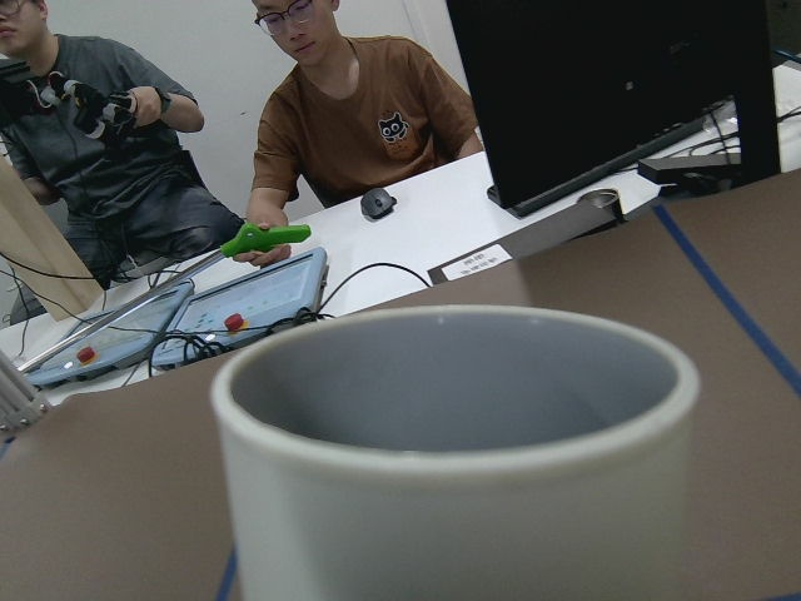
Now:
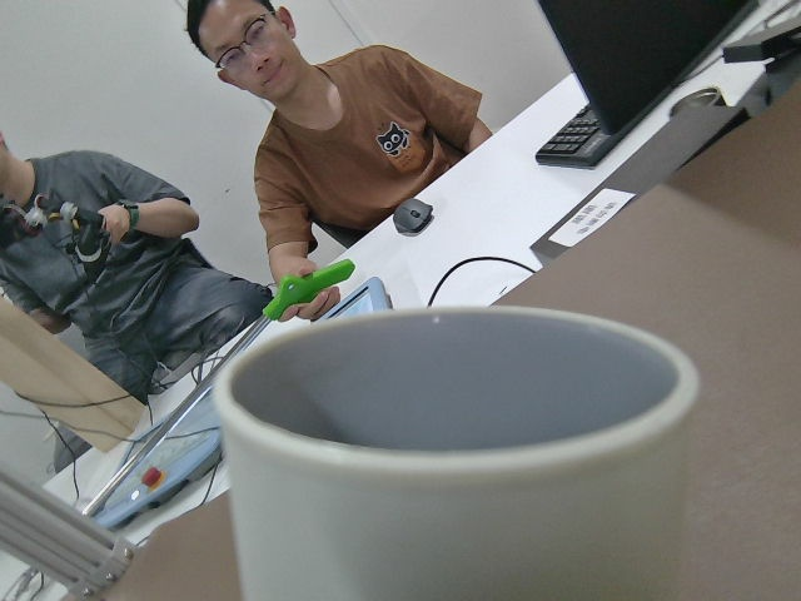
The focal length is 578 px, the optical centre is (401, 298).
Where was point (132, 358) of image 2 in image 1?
[105, 244]
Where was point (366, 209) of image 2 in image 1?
[348, 180]
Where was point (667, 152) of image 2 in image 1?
[551, 232]
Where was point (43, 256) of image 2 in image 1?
[49, 129]
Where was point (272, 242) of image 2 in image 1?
[257, 183]
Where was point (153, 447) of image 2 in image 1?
[96, 330]
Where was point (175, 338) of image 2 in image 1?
[148, 239]
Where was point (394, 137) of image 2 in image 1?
[394, 125]
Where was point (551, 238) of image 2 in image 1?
[443, 269]
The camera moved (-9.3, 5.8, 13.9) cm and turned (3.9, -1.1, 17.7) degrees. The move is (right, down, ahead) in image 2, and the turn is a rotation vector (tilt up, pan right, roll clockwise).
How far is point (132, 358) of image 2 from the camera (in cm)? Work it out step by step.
In image 1: (105, 244)
Lens distortion: small
Without the rotation = (105, 244) rotated by (-3.9, 1.1, -17.7) degrees = (122, 373)
Shift in y = 373 - 358 = 15 px
Pixels from centre = 373 - 298 = 75 px
Depth = (focal length * move down - pixels from centre * move ahead) / shift = (578 * 5.8 - 75 * 13.9) / 15 = (3352.4 - 1042.5) / 15 = 2309.9 / 15 = 154.0 cm
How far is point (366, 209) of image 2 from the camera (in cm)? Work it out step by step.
In image 1: (348, 180)
Lens distortion: small
Without the rotation = (348, 180) rotated by (-3.9, 1.1, -17.7) degrees = (333, 240)
Shift in x = 333 - 366 = -33 px
Pixels from centre = 333 - 401 = -68 px
Depth = (focal length * move right - pixels from centre * move ahead) / shift = (578 * (-9.3) - (-68) * 13.9) / (-33) = (-5375.4 - (-945.2)) / (-33) = -4430.2 / (-33) = 134.2 cm
